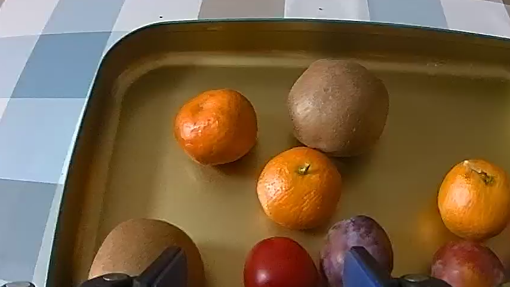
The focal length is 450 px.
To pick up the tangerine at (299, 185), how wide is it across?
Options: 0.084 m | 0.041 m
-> 0.041 m
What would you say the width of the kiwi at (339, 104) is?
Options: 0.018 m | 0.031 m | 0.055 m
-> 0.055 m
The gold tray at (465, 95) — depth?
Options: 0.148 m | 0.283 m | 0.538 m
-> 0.283 m
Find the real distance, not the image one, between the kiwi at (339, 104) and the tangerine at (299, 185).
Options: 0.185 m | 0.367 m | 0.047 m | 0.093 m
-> 0.047 m
